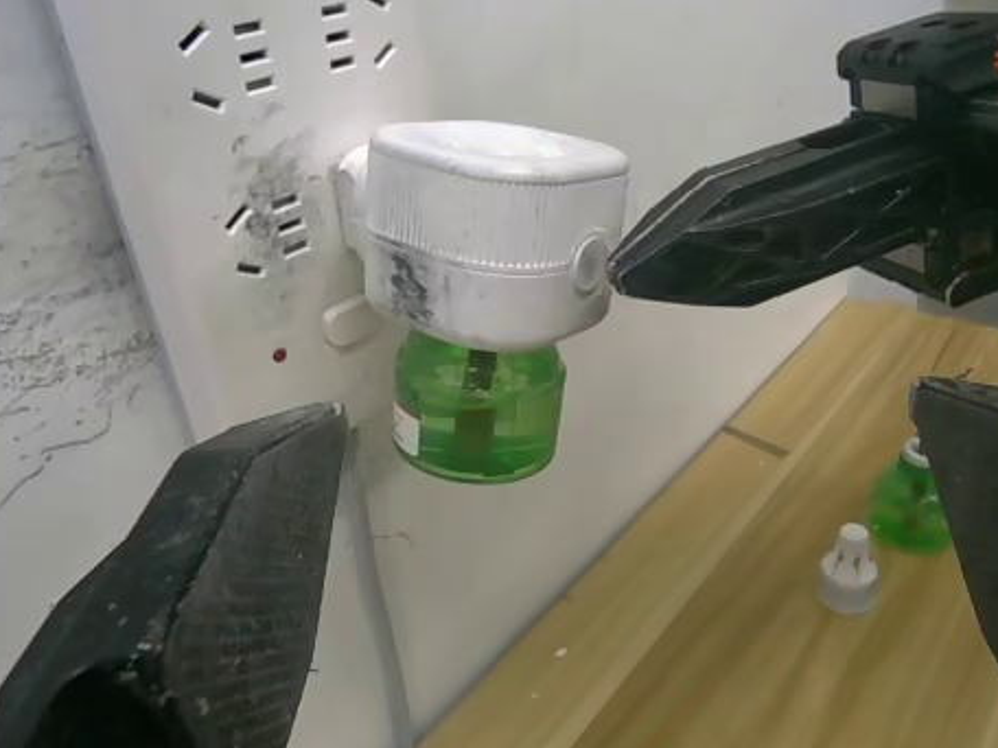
### To put a marker next to the green bottle @ [476, 414] on the side nearest the small white cap @ [845, 571], should it go on the right or left of the green bottle @ [476, 414] in the photo?
(A) right (B) left
A

### An arrow in the image starts at the small white cap @ [845, 571] and ends at the green bottle @ [476, 414]. Ignoring vertical movement, which way does it point, right or left?
(A) left (B) right
A

